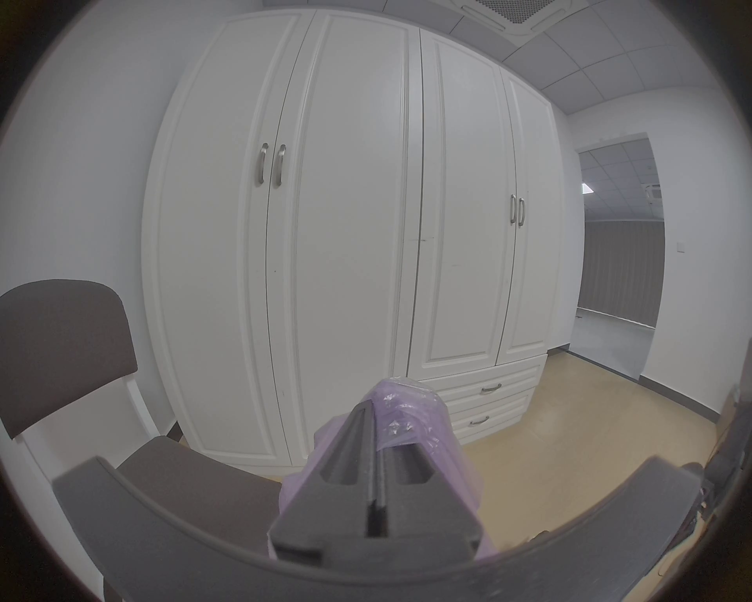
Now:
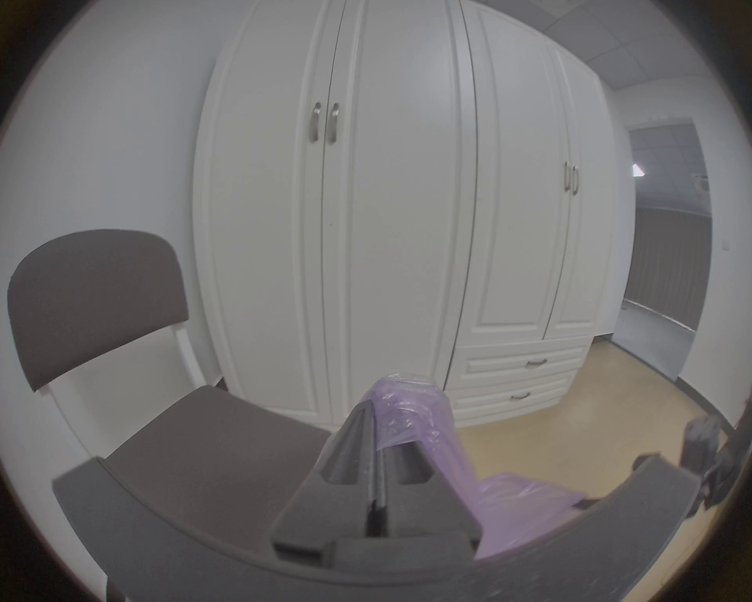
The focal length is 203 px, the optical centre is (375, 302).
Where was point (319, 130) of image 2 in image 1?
[264, 173]
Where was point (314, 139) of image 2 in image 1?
[259, 182]
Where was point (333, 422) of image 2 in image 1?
[292, 464]
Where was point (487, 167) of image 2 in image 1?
[431, 208]
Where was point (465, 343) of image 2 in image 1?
[417, 378]
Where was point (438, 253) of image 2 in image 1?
[383, 296]
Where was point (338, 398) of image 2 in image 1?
[294, 440]
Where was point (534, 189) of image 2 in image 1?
[479, 226]
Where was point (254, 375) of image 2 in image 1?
[208, 420]
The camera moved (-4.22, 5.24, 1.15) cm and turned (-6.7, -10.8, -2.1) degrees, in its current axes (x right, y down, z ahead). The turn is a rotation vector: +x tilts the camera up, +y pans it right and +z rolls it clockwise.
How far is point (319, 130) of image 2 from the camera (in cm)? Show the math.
In image 1: (264, 173)
Lens distortion: too large to triangulate
Estimated depth ≈ 39.9 cm
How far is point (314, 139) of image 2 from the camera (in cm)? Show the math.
In image 1: (259, 182)
Lens distortion: too large to triangulate
Estimated depth ≈ 40.5 cm
